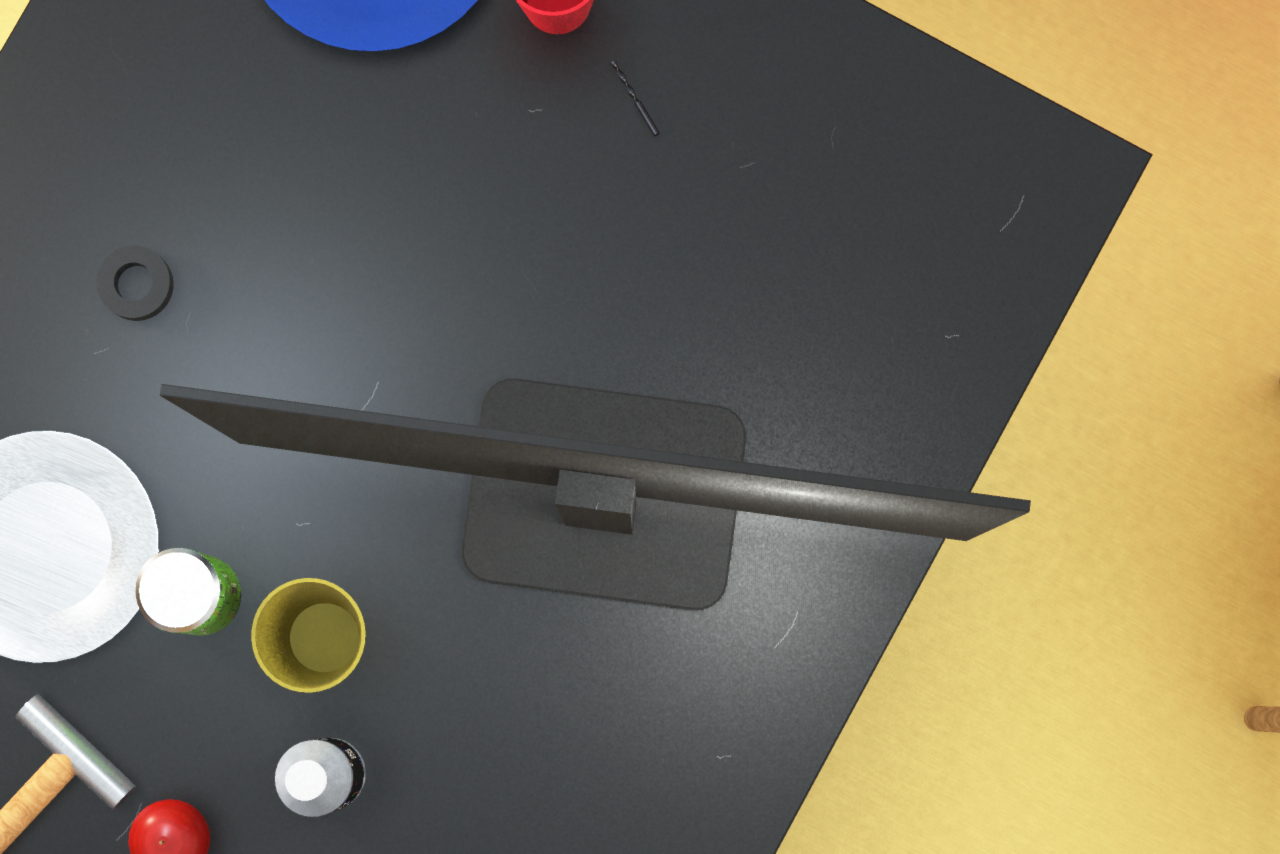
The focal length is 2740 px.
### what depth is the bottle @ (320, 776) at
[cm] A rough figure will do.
208

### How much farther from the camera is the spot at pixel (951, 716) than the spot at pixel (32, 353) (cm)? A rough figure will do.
77

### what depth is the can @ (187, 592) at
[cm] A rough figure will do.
213

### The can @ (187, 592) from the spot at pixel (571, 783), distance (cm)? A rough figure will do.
35

